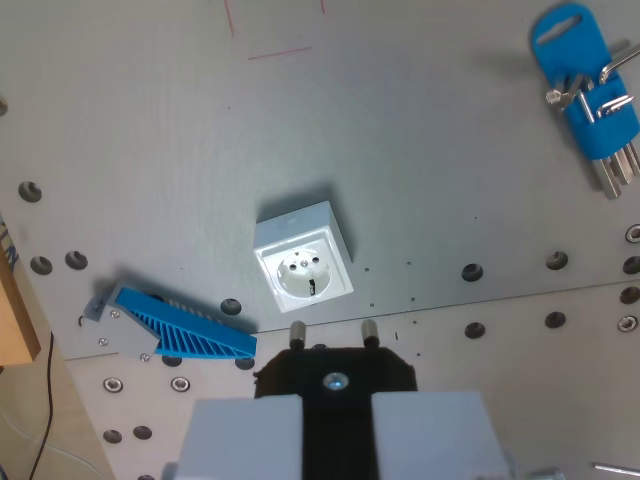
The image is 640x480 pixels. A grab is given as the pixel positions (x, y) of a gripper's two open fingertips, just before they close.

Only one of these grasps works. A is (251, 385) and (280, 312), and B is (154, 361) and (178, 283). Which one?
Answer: B

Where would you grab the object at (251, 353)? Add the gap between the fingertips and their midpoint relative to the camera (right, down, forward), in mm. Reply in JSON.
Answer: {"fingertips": [[152, 360], [178, 283]], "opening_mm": 87, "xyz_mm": [-134, 66, 523]}

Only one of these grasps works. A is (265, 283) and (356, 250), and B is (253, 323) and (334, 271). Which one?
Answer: A

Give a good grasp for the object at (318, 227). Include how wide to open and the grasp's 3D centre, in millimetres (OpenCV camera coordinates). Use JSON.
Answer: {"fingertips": [[257, 267], [354, 238]], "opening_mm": 82, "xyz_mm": [-13, 5, 482]}

